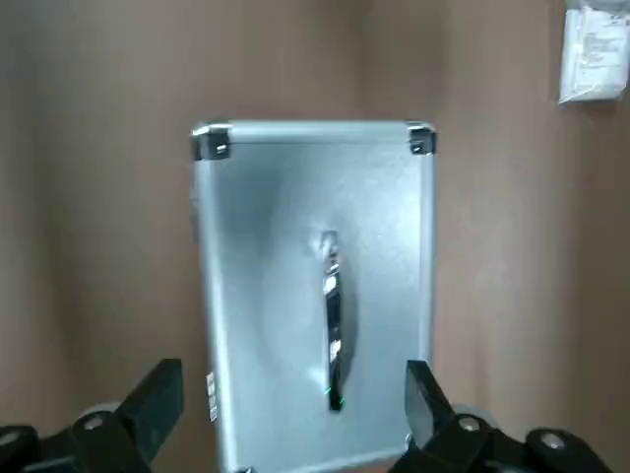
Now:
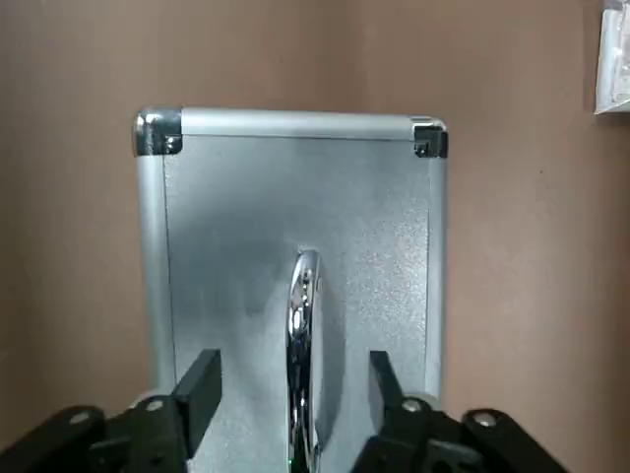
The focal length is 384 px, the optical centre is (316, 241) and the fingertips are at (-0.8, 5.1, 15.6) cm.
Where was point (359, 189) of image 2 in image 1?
[367, 181]
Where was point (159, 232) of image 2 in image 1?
[215, 221]
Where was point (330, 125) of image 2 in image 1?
[344, 132]
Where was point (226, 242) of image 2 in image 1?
[266, 227]
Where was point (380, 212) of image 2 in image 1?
[384, 199]
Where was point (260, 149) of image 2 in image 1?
[292, 152]
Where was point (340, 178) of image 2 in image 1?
[352, 173]
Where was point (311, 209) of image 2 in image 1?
[331, 199]
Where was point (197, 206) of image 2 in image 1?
[243, 200]
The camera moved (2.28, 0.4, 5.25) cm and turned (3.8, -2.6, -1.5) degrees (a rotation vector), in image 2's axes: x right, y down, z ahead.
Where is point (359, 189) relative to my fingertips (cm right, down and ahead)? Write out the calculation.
Same point in image 1: (367, 181)
Lens distortion: small
Without the rotation = (367, 181) rotated by (-3.8, 2.6, 1.5) degrees = (386, 208)
Shift in x = 386 - 359 = 27 px
Pixels from centre = 386 - 316 = 70 px
Depth = (focal length * move right - pixels from centre * move ahead) / shift = (384 * 2.28 - 70 * 5.25) / 27 = (875.52 - 367.5) / 27 = 508.02 / 27 = 18.8 cm
Right of the camera = (x - centre x) * depth / focal length = (359 - 316) * 18.8 / 384 = 2.1 cm
Down from the camera = (y - centre y) * depth / focal length = (189 - 241) * 18.8 / 384 = -2.5 cm
From the fingertips = (right, down, depth) - fingertips = (2.1, -2.5, 18.8) - (-0.8, 5.1, 15.6) = (2.9, -7.6, 3.2) cm
Between the fingers? no
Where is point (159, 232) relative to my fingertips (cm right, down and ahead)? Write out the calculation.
Same point in image 1: (215, 221)
Lens distortion: small
Without the rotation = (215, 221) rotated by (-3.8, 2.6, 1.5) degrees = (234, 244)
Shift in x = 234 - 159 = 75 px
Pixels from centre = 234 - 316 = -82 px
Depth = (focal length * move right - pixels from centre * move ahead) / shift = (384 * 2.28 - (-82) * 5.25) / 75 = (875.52 - (-430.5)) / 75 = 1306.02 / 75 = 17.4 cm
Right of the camera = (x - centre x) * depth / focal length = (159 - 316) * 17.4 / 384 = -7.1 cm
Down from the camera = (y - centre y) * depth / focal length = (232 - 241) * 17.4 / 384 = -0.4 cm
From the fingertips = (right, down, depth) - fingertips = (-7.1, -0.4, 17.4) - (-0.8, 5.1, 15.6) = (-6.3, -5.5, 1.8) cm
Between the fingers? no
